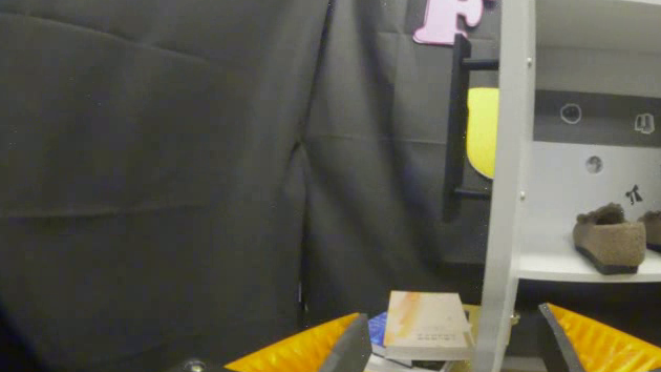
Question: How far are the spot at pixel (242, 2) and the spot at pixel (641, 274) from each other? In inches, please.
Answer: 45.4 inches

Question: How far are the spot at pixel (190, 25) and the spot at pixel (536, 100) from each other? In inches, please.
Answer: 33.9 inches

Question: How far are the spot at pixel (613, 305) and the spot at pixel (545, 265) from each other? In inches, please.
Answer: 14.6 inches

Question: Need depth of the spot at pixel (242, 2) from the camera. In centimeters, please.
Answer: 83.5 centimeters

